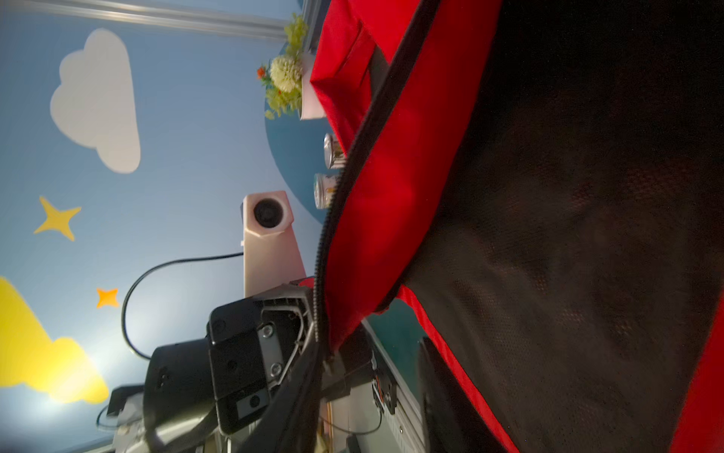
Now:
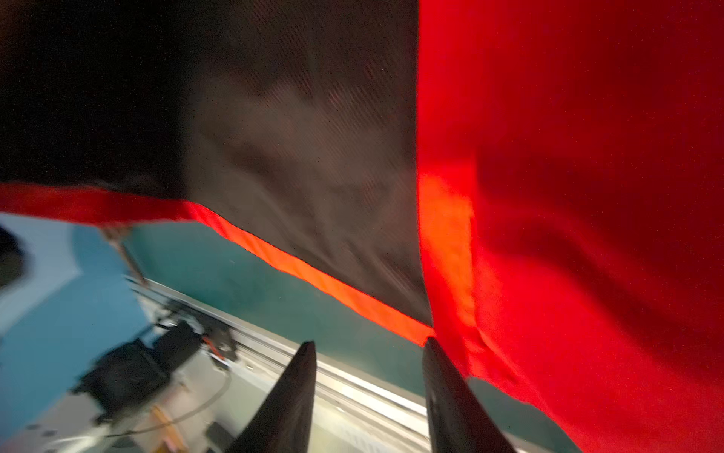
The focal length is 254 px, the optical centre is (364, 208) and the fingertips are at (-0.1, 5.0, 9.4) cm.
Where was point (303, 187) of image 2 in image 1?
[506, 345]
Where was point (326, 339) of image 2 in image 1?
out of view
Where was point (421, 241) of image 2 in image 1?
out of view
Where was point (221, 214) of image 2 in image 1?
[424, 308]
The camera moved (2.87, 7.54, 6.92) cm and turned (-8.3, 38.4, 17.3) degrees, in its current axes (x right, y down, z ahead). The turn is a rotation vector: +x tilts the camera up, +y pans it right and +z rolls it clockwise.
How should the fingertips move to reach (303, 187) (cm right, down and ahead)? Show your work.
Match in image 1: (506, 345)
Lens distortion: small, but non-square pixels can throw off triangulation
Estimated depth ≈ 19.1 cm
Right of the camera = (x − centre x) × depth / focal length = (303 − 364) × 19.1 / 254 = -4.6 cm
Down from the camera = (y − centre y) × depth / focal length = (187 − 208) × 19.1 / 254 = -1.6 cm
From the fingertips = (right, down, depth) − fingertips = (-4.6, -1.6, 19.1) − (-0.1, 5.0, 9.4) = (-4.5, -6.6, 9.7) cm
Between the fingers? no
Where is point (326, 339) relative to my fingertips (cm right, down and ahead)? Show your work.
Match in image 1: out of view, so can't triangulate
Estimated depth ≈ 27.4 cm
Right of the camera ≈ -4.1 cm
Down from the camera ≈ 13.3 cm
From the fingertips = (right, down, depth) − fingertips = (-4.1, 13.3, 27.4) − (-0.1, 5.0, 9.4) = (-4.0, 8.3, 18.0) cm
Between the fingers? no
